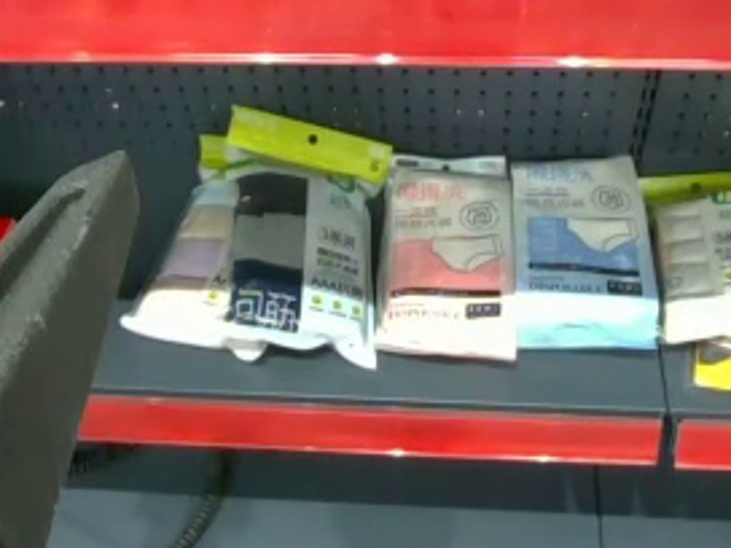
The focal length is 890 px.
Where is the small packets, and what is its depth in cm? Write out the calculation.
Position in the image: (444, 256)
Endpoints: (385, 260), (511, 260)
Apparent size = 511 − 385 = 126 px
Actual size ≈ 11.1 cm
Distance = focal length × actual size / apparent size = 890 × 11.1 / 126 = 78.4 cm
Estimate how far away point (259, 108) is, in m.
0.855
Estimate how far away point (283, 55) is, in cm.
41.3
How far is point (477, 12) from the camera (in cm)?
40.1
